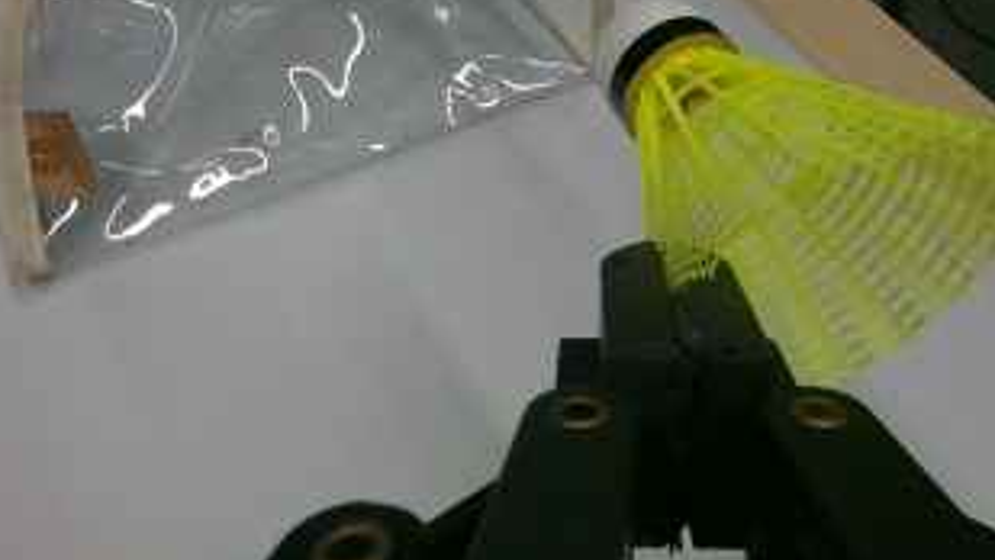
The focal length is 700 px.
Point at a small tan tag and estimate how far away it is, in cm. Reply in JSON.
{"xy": [46, 156], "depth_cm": 24.8}
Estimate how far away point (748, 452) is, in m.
0.08
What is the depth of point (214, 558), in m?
0.21
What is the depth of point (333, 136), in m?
0.30
